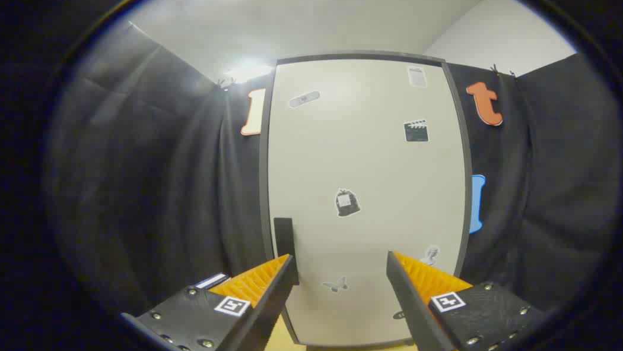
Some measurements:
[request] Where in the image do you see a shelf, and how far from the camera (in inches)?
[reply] no shelf in this image
[request] Depth reading at the spot at pixel (306, 220), in inches?
[reply] 11.9
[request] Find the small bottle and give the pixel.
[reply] not in frame
[request] The dark upright handle at (283, 236) is how far from the spot at pixel (390, 143), in inches?
[reply] 9.4
[request] Point to a clapperboard sticker, then give the depth in inches.
[reply] (416, 130), 10.6 inches
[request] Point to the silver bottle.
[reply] no silver bottle in view
